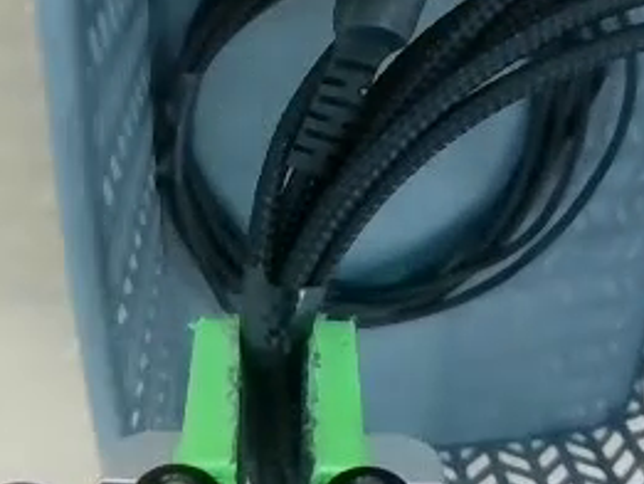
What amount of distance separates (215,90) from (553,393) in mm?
203

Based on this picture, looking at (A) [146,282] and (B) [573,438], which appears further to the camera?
(B) [573,438]

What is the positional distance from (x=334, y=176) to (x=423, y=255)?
0.706 feet

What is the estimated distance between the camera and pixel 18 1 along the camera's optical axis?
28.1 centimetres

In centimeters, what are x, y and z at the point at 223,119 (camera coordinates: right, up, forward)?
(-3.4, 4.2, 30.6)

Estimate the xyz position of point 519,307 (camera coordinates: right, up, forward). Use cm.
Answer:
(8.0, -2.8, 36.1)

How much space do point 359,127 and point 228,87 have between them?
0.178 meters

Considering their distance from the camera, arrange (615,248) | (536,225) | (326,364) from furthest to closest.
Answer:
(615,248)
(536,225)
(326,364)

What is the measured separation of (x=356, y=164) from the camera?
12.9 cm

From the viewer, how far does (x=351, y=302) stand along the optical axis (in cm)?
34.0

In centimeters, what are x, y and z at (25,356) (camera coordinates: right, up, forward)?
(-12.0, -4.8, 35.1)

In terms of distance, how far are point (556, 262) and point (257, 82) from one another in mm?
142

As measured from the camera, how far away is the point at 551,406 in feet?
1.282

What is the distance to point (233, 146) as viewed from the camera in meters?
0.312

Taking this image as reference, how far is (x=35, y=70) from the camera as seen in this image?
0.963ft

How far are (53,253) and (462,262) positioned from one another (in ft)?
0.506

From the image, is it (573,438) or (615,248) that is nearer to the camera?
(615,248)

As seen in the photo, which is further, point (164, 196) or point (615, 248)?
point (615, 248)

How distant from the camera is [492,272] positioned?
0.335 meters

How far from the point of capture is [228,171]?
0.317m

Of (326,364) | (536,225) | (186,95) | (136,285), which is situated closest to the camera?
(326,364)

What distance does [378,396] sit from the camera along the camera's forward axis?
377mm

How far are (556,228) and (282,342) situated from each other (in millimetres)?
209
